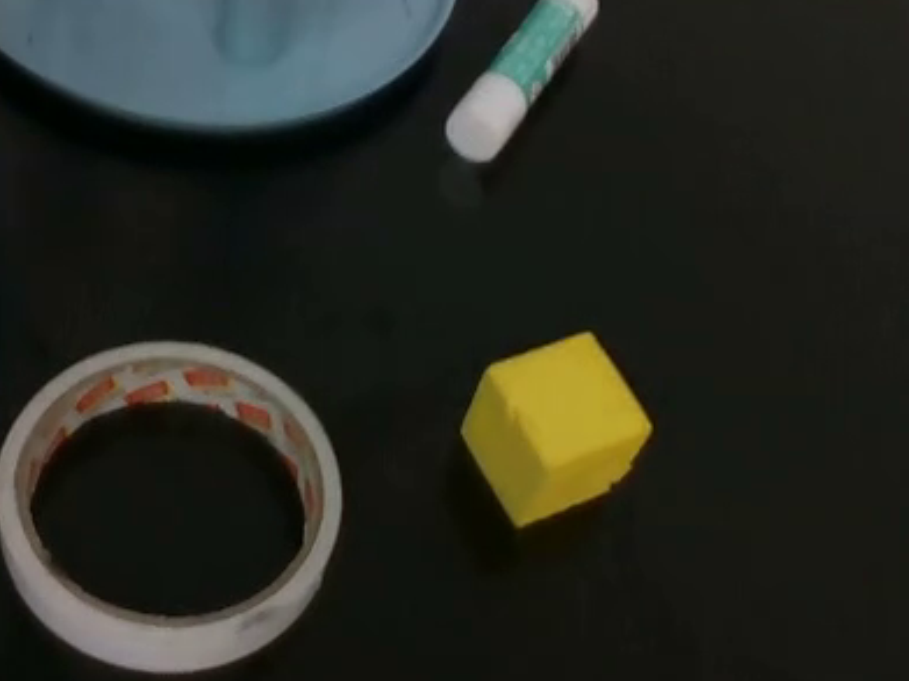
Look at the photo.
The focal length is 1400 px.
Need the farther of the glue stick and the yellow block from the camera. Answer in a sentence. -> The glue stick is the more distant one.
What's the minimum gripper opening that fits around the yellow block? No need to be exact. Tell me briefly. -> 0.05 m wide.
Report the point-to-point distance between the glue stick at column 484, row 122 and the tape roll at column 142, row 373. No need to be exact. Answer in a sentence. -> I get 0.17 m.
